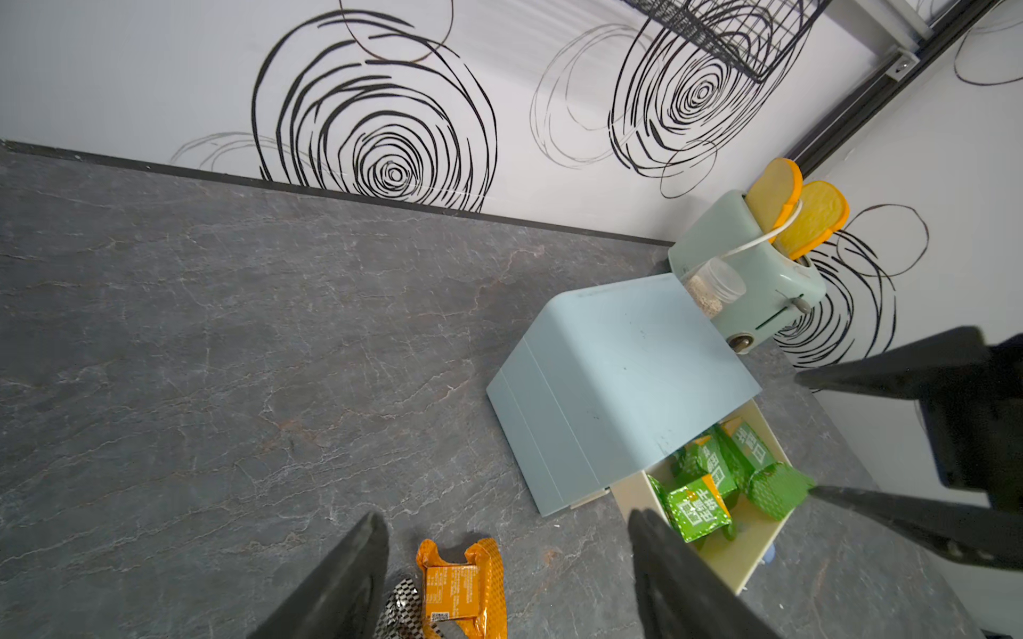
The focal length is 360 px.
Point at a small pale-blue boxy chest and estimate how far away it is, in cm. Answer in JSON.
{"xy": [625, 375], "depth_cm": 25.8}
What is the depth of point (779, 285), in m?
0.50
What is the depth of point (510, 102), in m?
0.50
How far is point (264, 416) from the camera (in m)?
0.30
